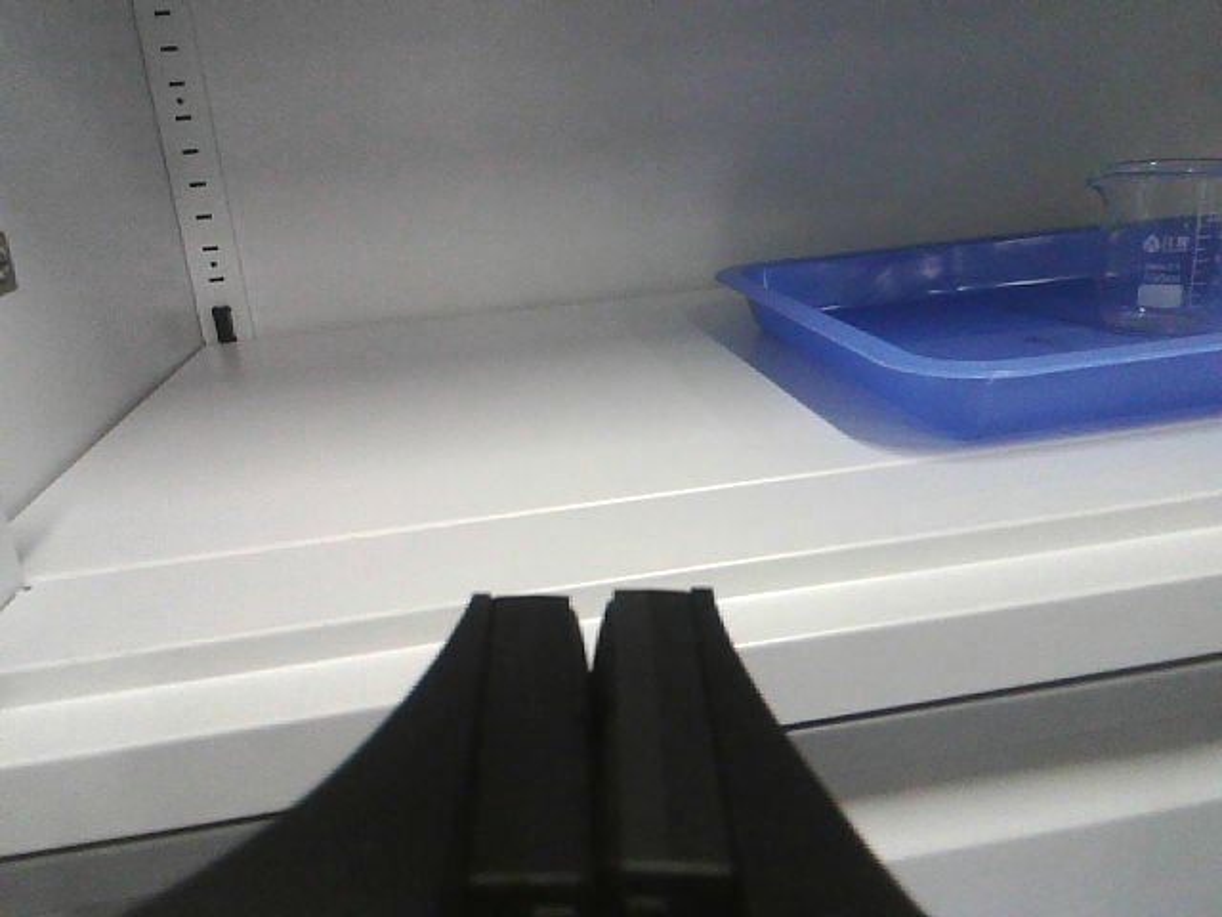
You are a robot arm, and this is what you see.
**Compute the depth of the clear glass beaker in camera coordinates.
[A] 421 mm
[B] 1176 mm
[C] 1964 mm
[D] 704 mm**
A

